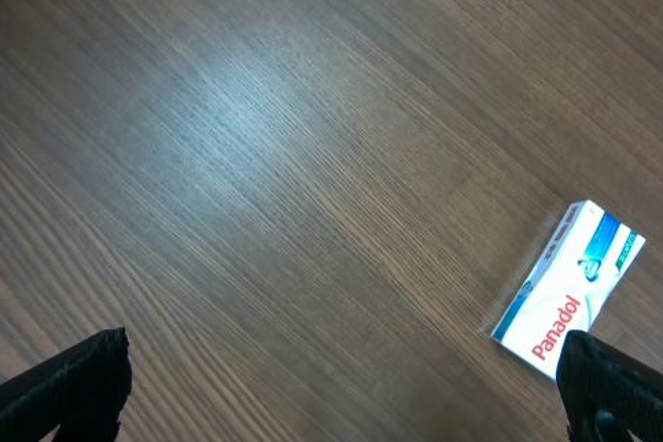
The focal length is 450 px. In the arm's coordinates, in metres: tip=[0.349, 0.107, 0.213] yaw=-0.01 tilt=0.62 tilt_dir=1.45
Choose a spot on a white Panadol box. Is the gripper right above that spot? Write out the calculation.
White Panadol box: at (590, 250)
Going straight down, the gripper lands at: (319, 291)
Error right in the image ≈ 0.188 m
Error up in the image ≈ 0.031 m
Image right, in the arm's axes = (cos(yaw), sin(yaw)) = (cos(-0.01), sin(-0.01)) = (1.000, -0.010)
Image up, in the arm's axes = (-sin(yaw), cos(yaw)) = (0.010, 1.000)
Move = error right × image right + error up × image up = 0.188 × (1.000, -0.010) + 0.031 × (0.010, 1.000) = (0.188, 0.029) m
New position = tip + move = (0.349, 0.107) + (0.188, 0.029) = (0.537, 0.136) m
Distance to move = √(0.188² + 0.029²) = 0.190 m
Lined up (within 0.02 m)? 0.190 ≥ 0.02, so no
